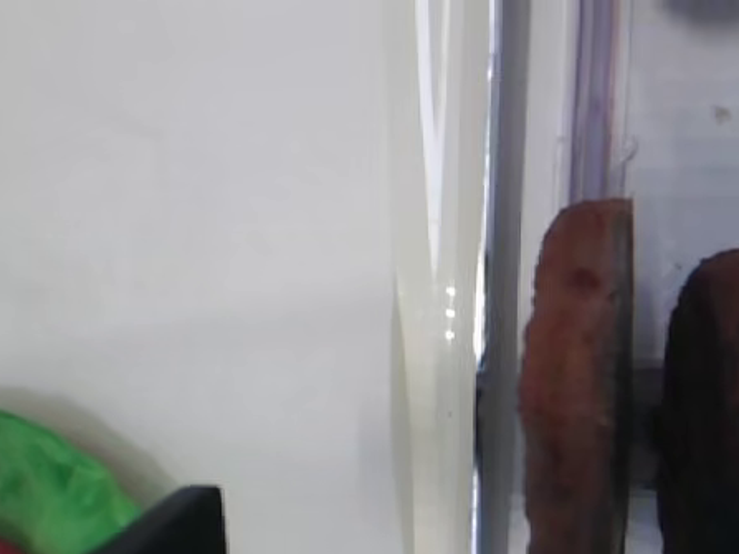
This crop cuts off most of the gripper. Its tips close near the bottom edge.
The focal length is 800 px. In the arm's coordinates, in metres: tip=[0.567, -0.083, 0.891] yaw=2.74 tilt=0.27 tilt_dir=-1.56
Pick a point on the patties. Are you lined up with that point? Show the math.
Patties: pixel (579, 465)
Spot straight below the gripper: (494, 412)
Error right in the image ≈ 0.019 m
Error up in the image ≈ 0.008 m (measured parallel to the ground, though from here the point appears below the landing spot)
Image right, in the arm's axes = (cos(yaw), sin(yaw)) = (cos(2.74), sin(2.74)) = (-0.920, 0.391)
Image up, in the arm's axes = (-sin(yaw), cos(yaw)) = (-0.391, -0.920)
Move = error right × image right + error up × image up = 0.019 × (-0.920, 0.391) + 0.008 × (-0.391, -0.920) = (-0.021, 0.000) m
New position = tip + move = (0.567, -0.083) + (-0.021, 0.000) = (0.546, -0.083) m
Distance to move = √((-0.021)² + 0.000²) = 0.021 m
Lined up (within 0.02 m)? 0.021 ≥ 0.02, so no
